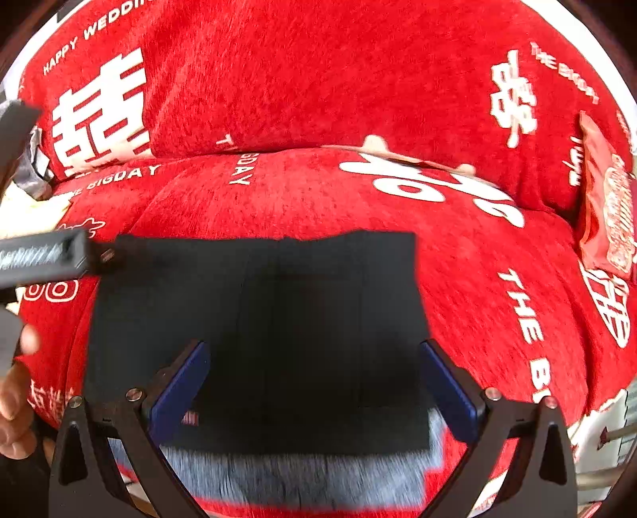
**Could you work out the distance between the spot at pixel (279, 136) and the big red cushion at (319, 80), in centimetres? No need to be exact.**
12 centimeters.

**Say the depth of the big red cushion at (319, 80). Measure in centimetres. No need to be exact.**
28 centimeters.

**Roughly how far is the spot at pixel (320, 80) from the spot at pixel (485, 210) in the actual scene, in centimetres? No need to be exact.**
34 centimeters.

**I'm wondering how far the spot at pixel (245, 154) is from the spot at pixel (165, 191). Measure in centimetres. No need to be exact.**
17 centimeters.

**how far is the spot at pixel (164, 146) from the spot at pixel (428, 211) in real life
Measure in centimetres. No need to be exact.**
49 centimeters.

**How far into the scene is the spot at pixel (279, 136), counting from the camera, in centimetres? No need to be exact.**
36 centimeters.

**Say which is more distant from the camera: the spot at pixel (165, 191) or the spot at pixel (245, 154).**
The spot at pixel (245, 154).

**I'd like the distance from the camera to the spot at pixel (485, 210). Measure in centimetres. No need to be exact.**
34 centimeters.

